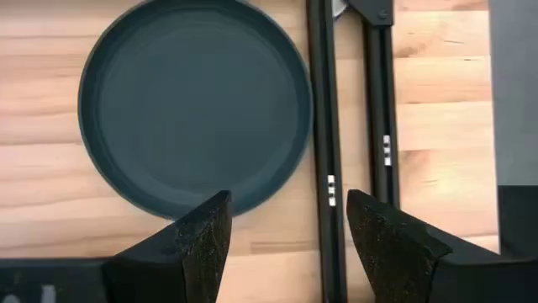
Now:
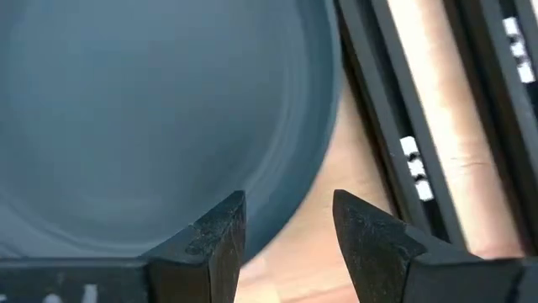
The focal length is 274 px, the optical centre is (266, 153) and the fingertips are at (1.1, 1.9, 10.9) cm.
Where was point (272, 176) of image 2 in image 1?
[265, 176]
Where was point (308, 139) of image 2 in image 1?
[288, 164]
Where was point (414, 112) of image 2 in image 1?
[337, 164]
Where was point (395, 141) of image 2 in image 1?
[325, 175]
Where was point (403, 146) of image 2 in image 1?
[328, 179]
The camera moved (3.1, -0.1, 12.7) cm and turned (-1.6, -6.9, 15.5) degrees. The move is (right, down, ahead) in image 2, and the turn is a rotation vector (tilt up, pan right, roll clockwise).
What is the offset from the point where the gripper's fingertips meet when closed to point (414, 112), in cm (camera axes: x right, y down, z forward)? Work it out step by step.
Same point in image 1: (337, 164)
Lens distortion: small
Corrected for the turn = (337, 164) rotated by (1.6, 6.9, -15.5) degrees = (372, 132)
Shift in x = 372 - 414 = -42 px
Pixels from centre = 372 - 266 = 106 px
Depth = (focal length * move right - pixels from centre * move ahead) / shift = (274 * 3.1 - 106 * 12.7) / (-42) = (849.4 - 1346.2) / (-42) = -496.8 / (-42) = 11.8 cm
Right of the camera = (x - centre x) * depth / focal length = (414 - 266) * 11.8 / 274 = 6.4 cm
Down from the camera = (y - centre y) * depth / focal length = (112 - 153) * 11.8 / 274 = -1.8 cm
Offset = (right, down, depth) - fingertips = (6.4, -1.8, 11.8) - (1.1, 1.9, 10.9) = (5.3, -3.7, 0.9) cm
Between the fingers? no
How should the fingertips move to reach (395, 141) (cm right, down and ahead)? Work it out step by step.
Same point in image 1: (325, 175)
Lens distortion: small
Corrected for the turn = (325, 175) rotated by (1.6, 6.9, -15.5) degrees = (363, 146)
Shift in x = 363 - 395 = -32 px
Pixels from centre = 363 - 266 = 97 px
Depth = (focal length * move right - pixels from centre * move ahead) / shift = (274 * 3.1 - 97 * 12.7) / (-32) = (849.4 - 1231.9) / (-32) = -382.5 / (-32) = 12.0 cm
Right of the camera = (x - centre x) * depth / focal length = (395 - 266) * 12.0 / 274 = 5.6 cm
Down from the camera = (y - centre y) * depth / focal length = (141 - 153) * 12.0 / 274 = -0.5 cm
Offset = (right, down, depth) - fingertips = (5.6, -0.5, 12.0) - (1.1, 1.9, 10.9) = (4.5, -2.4, 1.1) cm
Between the fingers? no
